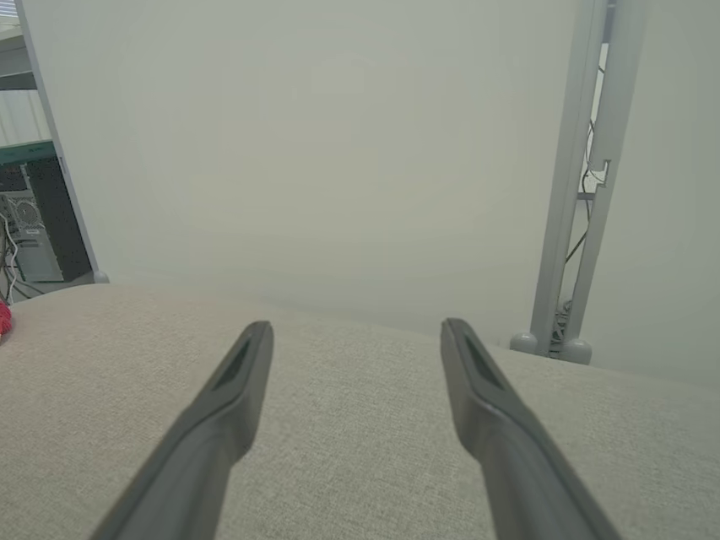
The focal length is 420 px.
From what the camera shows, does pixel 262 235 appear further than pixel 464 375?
Yes

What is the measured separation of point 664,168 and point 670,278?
148 mm

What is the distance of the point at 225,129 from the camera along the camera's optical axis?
73.2 cm

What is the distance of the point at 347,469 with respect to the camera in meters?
0.25

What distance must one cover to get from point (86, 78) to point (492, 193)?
0.82m

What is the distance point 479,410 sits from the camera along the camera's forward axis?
0.271 ft

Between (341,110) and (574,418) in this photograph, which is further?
(341,110)

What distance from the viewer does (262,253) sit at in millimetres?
802

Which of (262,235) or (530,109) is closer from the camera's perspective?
(530,109)

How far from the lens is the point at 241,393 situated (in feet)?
0.27

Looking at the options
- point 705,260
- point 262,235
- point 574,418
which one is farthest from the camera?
point 262,235

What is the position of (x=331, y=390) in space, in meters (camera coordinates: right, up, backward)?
(-0.022, -0.092, -0.320)

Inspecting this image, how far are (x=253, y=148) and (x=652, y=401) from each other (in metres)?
0.66

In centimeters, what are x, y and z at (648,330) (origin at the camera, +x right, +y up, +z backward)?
(40.7, -8.6, -59.5)

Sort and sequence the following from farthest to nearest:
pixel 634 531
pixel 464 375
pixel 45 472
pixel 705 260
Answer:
pixel 705 260 > pixel 45 472 > pixel 634 531 > pixel 464 375

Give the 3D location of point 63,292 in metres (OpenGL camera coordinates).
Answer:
(-0.409, -0.031, -0.559)

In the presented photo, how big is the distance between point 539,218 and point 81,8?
0.91 m

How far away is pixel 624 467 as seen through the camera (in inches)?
9.76

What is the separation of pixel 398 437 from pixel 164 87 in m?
0.76

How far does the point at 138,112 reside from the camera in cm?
79.1

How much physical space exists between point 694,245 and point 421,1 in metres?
0.48

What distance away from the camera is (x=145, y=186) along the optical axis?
2.806 ft

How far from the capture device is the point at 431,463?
25.1 cm
